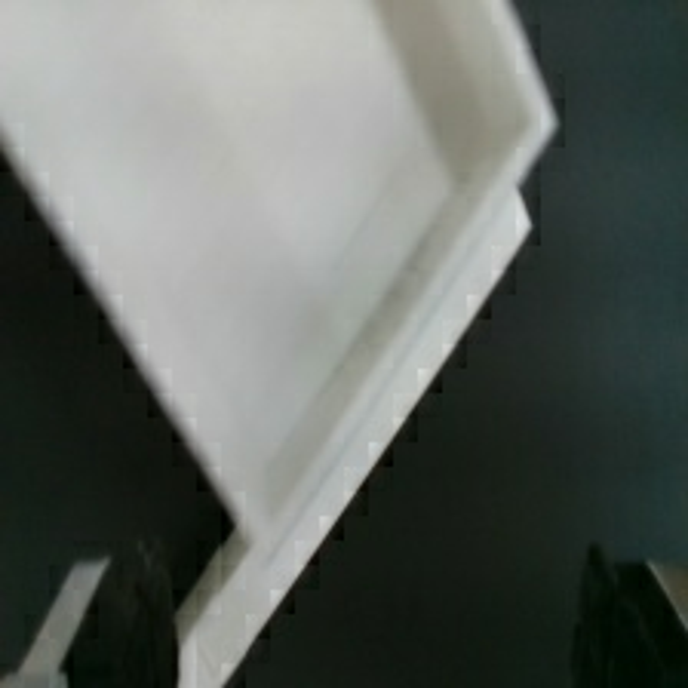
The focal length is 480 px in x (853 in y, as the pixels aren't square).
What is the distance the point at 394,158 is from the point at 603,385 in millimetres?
135

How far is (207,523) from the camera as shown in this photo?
236mm

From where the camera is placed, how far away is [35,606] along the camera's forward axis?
227mm

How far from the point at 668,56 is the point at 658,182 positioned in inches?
1.42

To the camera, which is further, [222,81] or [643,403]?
[643,403]

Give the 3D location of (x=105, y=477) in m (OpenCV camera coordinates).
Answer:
(-0.113, 0.036, 0.227)

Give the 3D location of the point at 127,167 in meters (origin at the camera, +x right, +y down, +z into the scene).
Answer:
(-0.097, -0.042, 0.214)

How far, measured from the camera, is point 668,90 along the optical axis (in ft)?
0.826

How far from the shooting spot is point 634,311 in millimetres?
261

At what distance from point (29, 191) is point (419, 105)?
0.574ft

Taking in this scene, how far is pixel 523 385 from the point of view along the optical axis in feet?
0.840

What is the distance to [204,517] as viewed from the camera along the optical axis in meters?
0.236

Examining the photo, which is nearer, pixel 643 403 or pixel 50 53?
pixel 50 53

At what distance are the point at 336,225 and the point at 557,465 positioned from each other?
0.141 metres

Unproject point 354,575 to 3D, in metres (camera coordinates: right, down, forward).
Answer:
(0.003, 0.069, 0.250)

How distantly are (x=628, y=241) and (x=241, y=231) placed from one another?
0.655 ft

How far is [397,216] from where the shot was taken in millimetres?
234

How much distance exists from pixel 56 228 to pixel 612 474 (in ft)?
0.943

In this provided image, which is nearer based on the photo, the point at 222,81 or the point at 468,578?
the point at 222,81

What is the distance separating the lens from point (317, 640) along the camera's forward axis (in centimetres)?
25.0

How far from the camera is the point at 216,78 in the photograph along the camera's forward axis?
0.709ft
